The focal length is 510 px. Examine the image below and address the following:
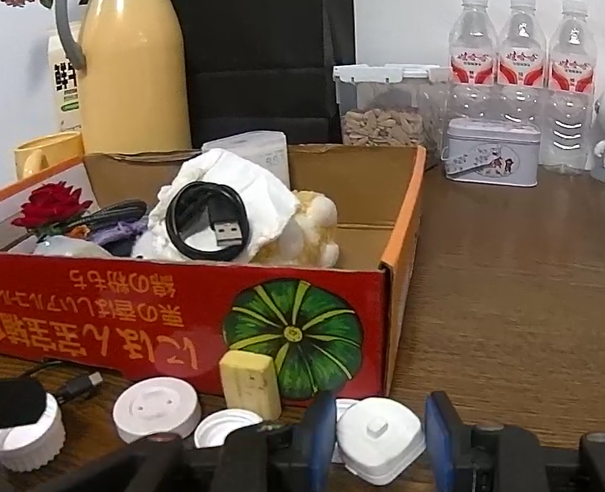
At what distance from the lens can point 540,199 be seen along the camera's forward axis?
0.480m

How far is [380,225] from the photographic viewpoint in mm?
411

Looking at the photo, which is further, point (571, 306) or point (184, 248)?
point (571, 306)

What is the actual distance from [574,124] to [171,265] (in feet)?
1.773

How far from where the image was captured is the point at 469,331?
0.868 feet

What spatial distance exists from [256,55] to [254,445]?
592 millimetres

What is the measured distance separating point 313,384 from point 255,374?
2.6 centimetres

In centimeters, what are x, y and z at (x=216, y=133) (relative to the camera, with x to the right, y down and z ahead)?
(-11.9, -15.1, 66.7)

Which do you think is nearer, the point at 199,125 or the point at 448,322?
the point at 448,322

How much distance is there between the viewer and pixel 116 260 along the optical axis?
0.208m

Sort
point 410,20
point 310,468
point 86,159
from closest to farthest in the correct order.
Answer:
1. point 310,468
2. point 86,159
3. point 410,20

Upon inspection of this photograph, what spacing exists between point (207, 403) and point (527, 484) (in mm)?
178

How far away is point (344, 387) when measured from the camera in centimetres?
20.4

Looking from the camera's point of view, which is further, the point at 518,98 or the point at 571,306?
the point at 518,98

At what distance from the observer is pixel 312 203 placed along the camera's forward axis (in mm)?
313

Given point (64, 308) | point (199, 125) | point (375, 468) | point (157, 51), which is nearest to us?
point (375, 468)

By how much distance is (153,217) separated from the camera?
293mm

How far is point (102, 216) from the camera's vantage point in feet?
1.117

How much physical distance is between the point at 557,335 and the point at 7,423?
0.269m

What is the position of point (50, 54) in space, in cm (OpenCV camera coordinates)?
(-37.2, -27.8, 63.3)

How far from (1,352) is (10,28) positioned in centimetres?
93.7

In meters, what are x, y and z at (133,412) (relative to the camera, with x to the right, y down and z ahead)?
(-0.078, 0.072, 0.209)

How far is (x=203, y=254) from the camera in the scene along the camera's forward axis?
24.7 cm
